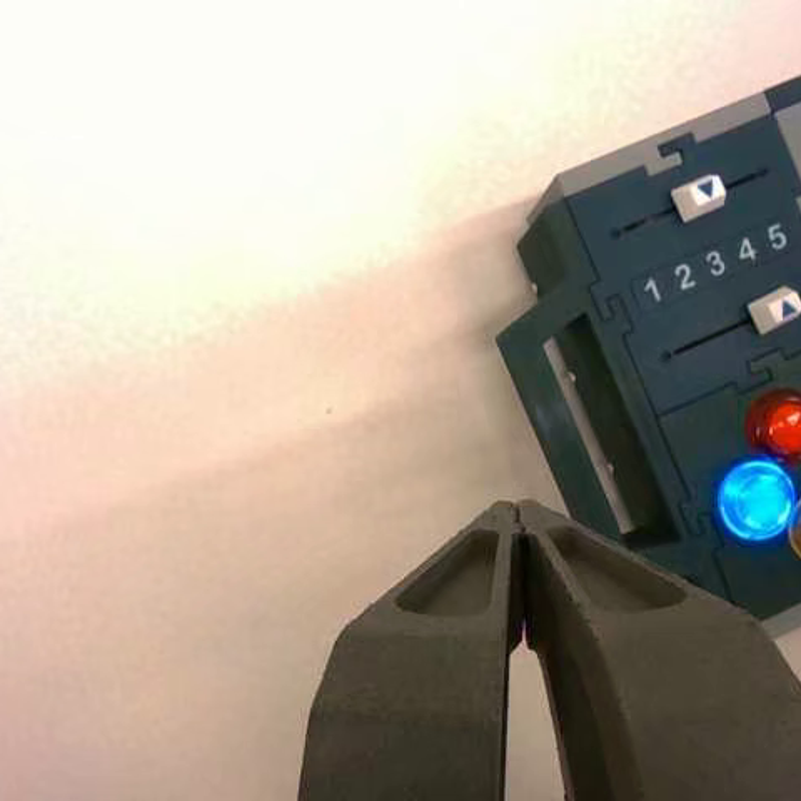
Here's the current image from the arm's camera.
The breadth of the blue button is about 3.4 cm.
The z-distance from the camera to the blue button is 30.0 cm.
